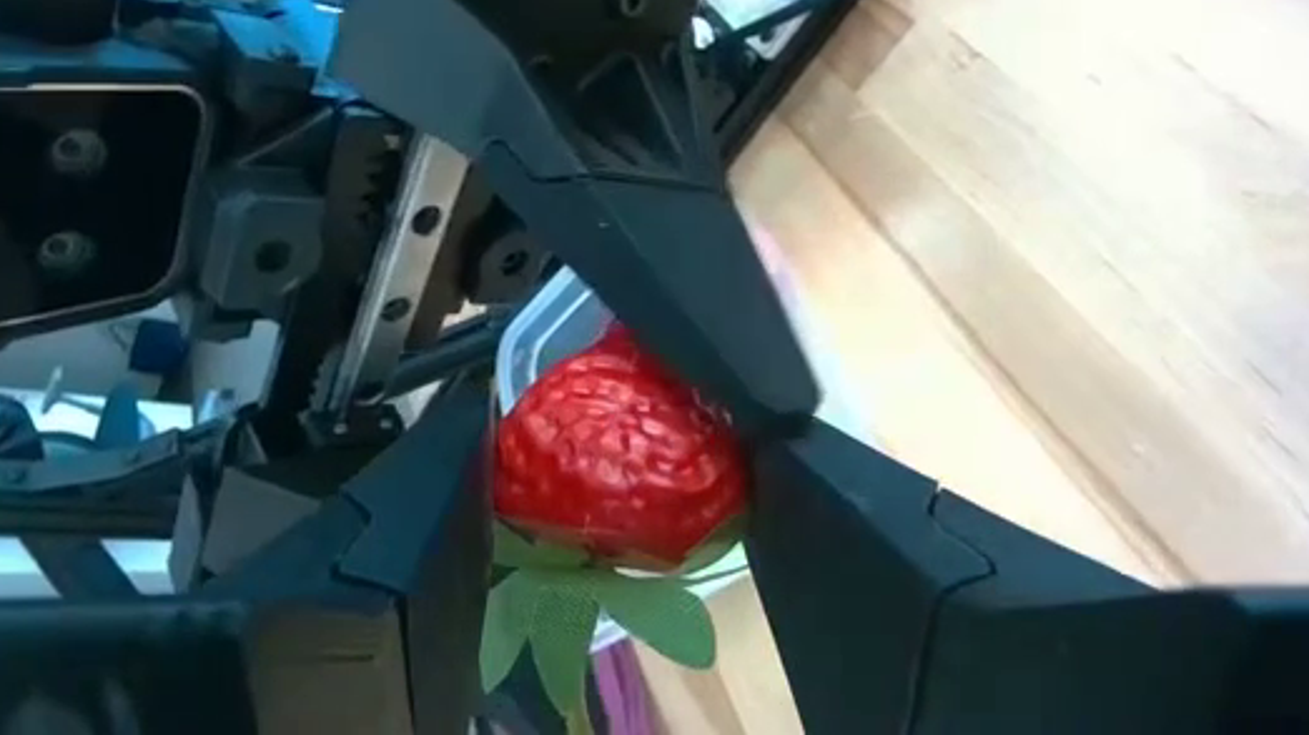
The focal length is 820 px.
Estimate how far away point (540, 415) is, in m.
0.094
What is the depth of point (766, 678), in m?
0.347
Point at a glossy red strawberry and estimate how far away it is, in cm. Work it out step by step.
Position in the image: (623, 475)
Edges: (528, 394), (703, 540)
Size in pixels = √((703 − 528)² + (540 − 394)²) = 228 px
Real size ≈ 2.6 cm
Distance = focal length × real size / size in pixels = 820 × 2.6 / 228 = 9.4 cm
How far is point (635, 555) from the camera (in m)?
0.090
